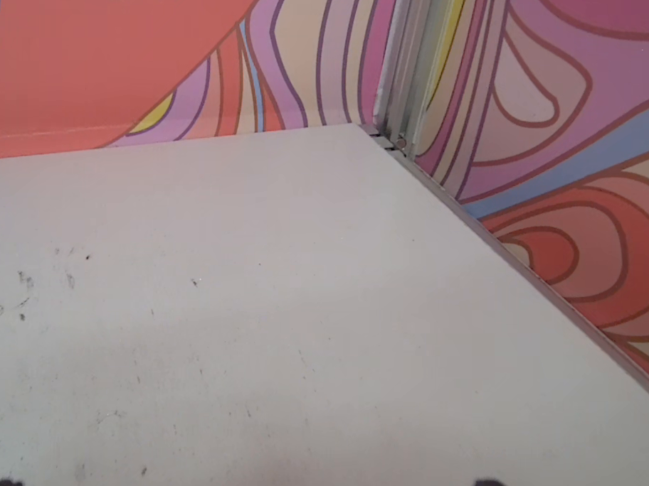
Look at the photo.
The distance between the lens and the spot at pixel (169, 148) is 41.0 cm.
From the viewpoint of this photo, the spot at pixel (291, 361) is 25.1 cm away.
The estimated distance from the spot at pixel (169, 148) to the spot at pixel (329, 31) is 18.9 cm.
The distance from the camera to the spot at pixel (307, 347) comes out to 26.1 cm.
